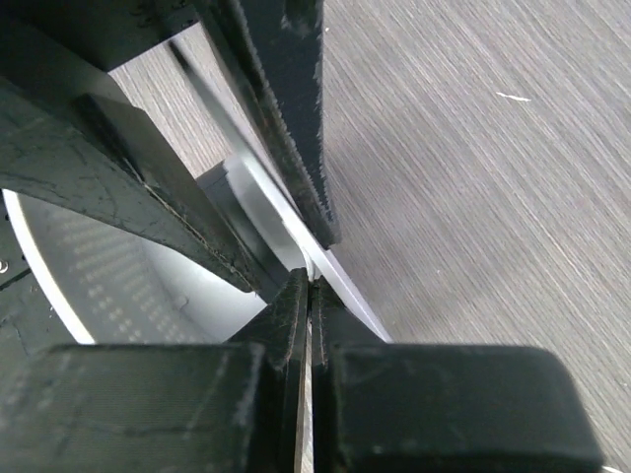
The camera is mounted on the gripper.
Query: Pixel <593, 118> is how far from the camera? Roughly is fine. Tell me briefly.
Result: I'd say 28cm.
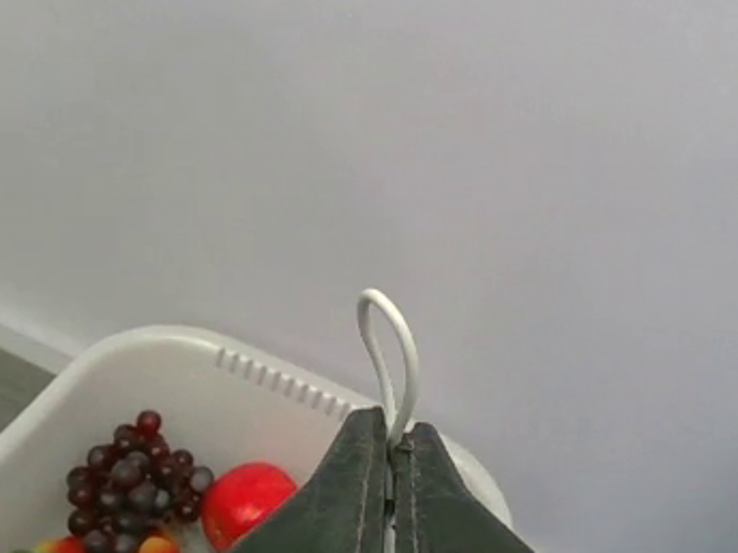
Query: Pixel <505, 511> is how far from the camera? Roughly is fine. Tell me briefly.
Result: I'd say 62cm.
